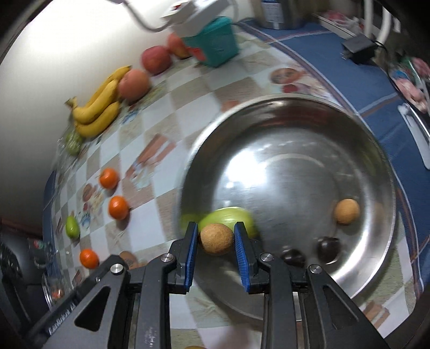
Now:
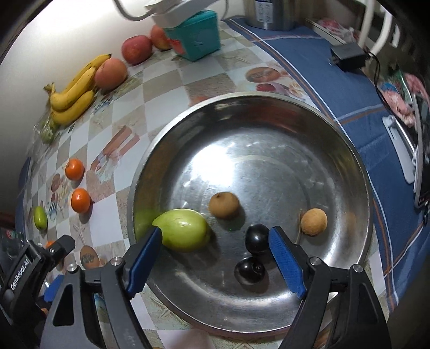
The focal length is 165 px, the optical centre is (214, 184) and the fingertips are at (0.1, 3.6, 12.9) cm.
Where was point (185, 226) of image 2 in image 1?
[232, 223]
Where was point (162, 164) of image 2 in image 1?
[204, 167]
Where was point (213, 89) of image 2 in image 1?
[241, 93]
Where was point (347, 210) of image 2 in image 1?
[375, 199]
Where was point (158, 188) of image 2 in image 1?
[201, 191]
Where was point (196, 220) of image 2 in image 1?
[242, 215]
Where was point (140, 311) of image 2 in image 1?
[180, 310]
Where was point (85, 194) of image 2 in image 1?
[122, 201]
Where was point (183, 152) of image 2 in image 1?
[222, 155]
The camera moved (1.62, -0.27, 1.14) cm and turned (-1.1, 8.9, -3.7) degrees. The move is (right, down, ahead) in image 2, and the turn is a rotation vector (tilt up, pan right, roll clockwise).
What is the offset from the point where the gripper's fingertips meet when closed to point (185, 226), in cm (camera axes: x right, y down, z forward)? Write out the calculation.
In image 1: (232, 223)
Lens distortion: too large to triangulate
Estimated depth ≈ 12.6 cm
Right of the camera ≈ -2.3 cm
Down from the camera ≈ 3.4 cm
From the fingertips = (right, down, depth) − fingertips = (-2.3, 3.4, 12.6) − (0.1, 3.6, 12.9) = (-2.4, -0.2, -0.3) cm
Would the fingertips close on that exact spot? maybe
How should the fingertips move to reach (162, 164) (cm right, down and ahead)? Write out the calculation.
In image 1: (204, 167)
Lens distortion: too large to triangulate
Estimated depth ≈ 16.3 cm
Right of the camera ≈ -5.3 cm
Down from the camera ≈ -2.1 cm
From the fingertips = (right, down, depth) − fingertips = (-5.3, -2.1, 16.3) − (0.1, 3.6, 12.9) = (-5.4, -5.7, 3.4) cm
Would the fingertips close on that exact spot? no
